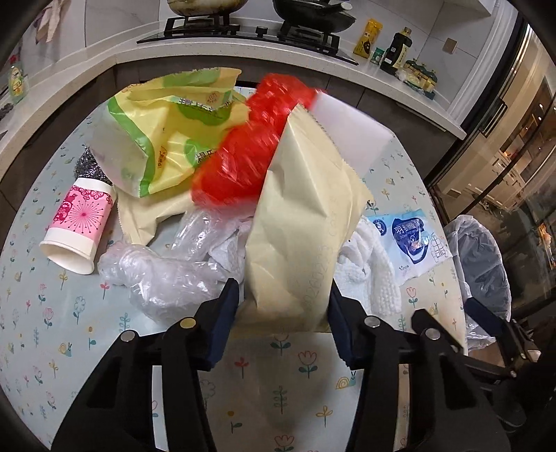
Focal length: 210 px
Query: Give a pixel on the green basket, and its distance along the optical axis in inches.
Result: I don't see the green basket anywhere in the frame.
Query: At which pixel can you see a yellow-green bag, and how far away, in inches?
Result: (167,129), 5.2 inches
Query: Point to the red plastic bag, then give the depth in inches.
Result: (243,156), 4.9 inches
